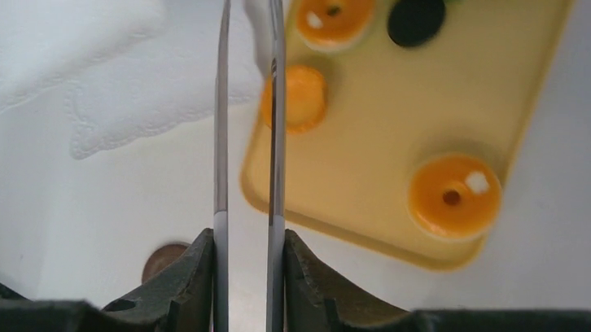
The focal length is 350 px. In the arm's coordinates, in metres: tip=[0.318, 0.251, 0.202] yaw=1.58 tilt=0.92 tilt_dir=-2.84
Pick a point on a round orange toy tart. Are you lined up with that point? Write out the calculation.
Round orange toy tart: at (453, 191)
Where the gripper would land, going straight down: (324, 208)
Offset right in the image: about 0.105 m
Offset up in the image: about 0.017 m
Image right, in the arm's axes = (cos(yaw), sin(yaw)) = (cos(1.58), sin(1.58)) = (-0.009, 1.000)
Image up, in the arm's axes = (-sin(yaw), cos(yaw)) = (-1.000, -0.009)
Move = offset right * image right + offset up * image up = 0.105 * (-0.009, 1.000) + 0.017 * (-1.000, -0.009) = (-0.018, 0.105) m
Target = tip + move = (0.318, 0.251) + (-0.018, 0.105) = (0.300, 0.356) m
Length of the move = sqrt((-0.018)^2 + 0.105^2) = 0.107 m
Lined up (within 0.02 m)? 0.107 >= 0.02, so no
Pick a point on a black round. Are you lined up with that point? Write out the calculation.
Black round: at (418, 15)
Where the gripper would land, going straight down: (324, 208)
Offset right in the image: about 0.080 m
Offset up in the image: about 0.166 m
Image right, in the arm's axes = (cos(yaw), sin(yaw)) = (cos(1.58), sin(1.58)) = (-0.009, 1.000)
Image up, in the arm's axes = (-sin(yaw), cos(yaw)) = (-1.000, -0.009)
Move = offset right * image right + offset up * image up = 0.080 * (-0.009, 1.000) + 0.166 * (-1.000, -0.009) = (-0.167, 0.079) m
Target = tip + move = (0.318, 0.251) + (-0.167, 0.079) = (0.151, 0.330) m
Length of the move = sqrt((-0.167)^2 + 0.079^2) = 0.185 m
Lined up (within 0.02 m)? 0.185 >= 0.02, so no
